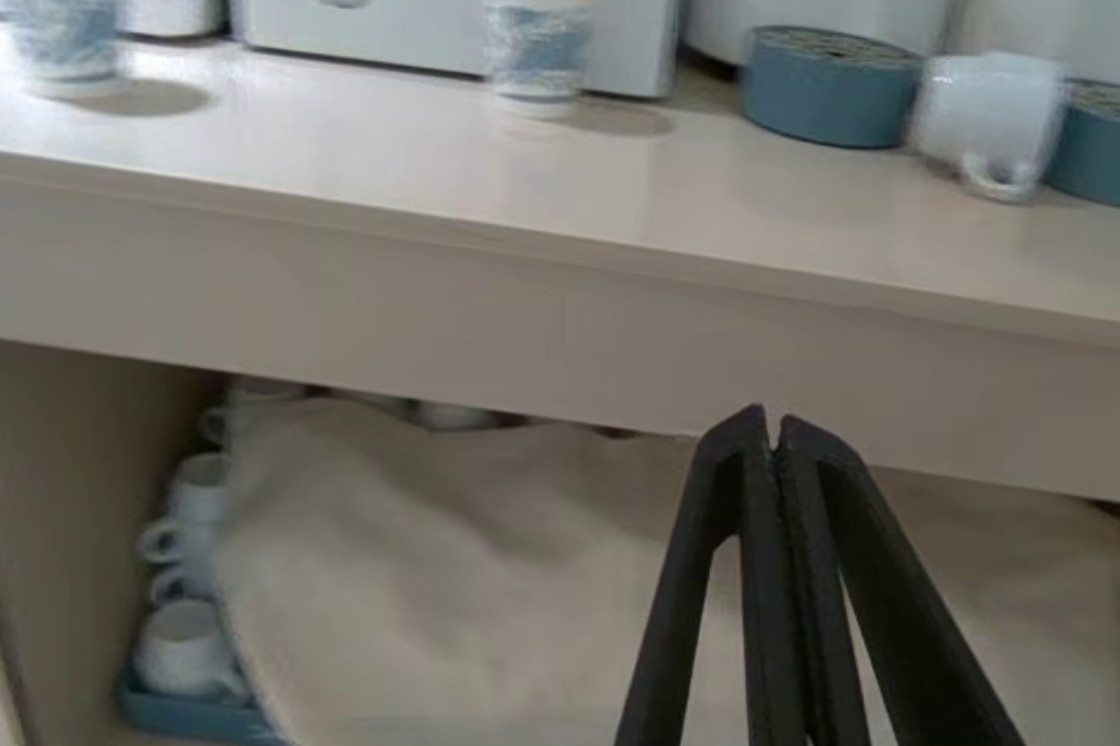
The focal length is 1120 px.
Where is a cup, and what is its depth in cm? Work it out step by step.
Pixel: (992, 115)
Opposite edges: (915, 107), (1056, 138)
Size in the image = sqrt((1056 - 915)**2 + (138 - 107)**2) = 144 px
True size ~ 8.4 cm
Depth = focal length * true size / size in the image = 1120 * 8.4 / 144 = 65.3 cm
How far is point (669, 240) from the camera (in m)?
0.544
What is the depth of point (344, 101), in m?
0.660
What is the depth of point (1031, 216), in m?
0.656
